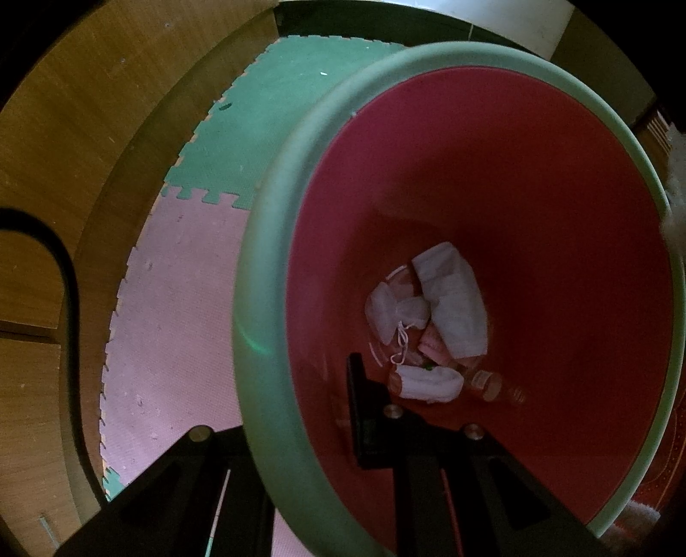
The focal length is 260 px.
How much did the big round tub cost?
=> I can't tell what the tub cost from a photo.
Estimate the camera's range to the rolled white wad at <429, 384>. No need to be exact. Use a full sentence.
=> The image puts the rolled white wad at <429, 384> at a depth of 177 mm.
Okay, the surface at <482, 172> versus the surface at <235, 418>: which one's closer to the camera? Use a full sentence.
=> Of the surface at <482, 172> and the surface at <235, 418>, nearest the camera position is the surface at <482, 172>.
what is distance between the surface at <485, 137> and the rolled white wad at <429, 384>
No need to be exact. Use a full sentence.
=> As the crow flies, the surface at <485, 137> to the rolled white wad at <429, 384> is 170 mm.
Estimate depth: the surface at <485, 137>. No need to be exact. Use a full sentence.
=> Seen from the camera, the surface at <485, 137> lies at a depth of 115 mm.
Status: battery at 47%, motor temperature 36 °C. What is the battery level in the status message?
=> 47%
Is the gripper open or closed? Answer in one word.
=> Closed
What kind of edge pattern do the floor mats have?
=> Interlocking jigsaw-style teeth
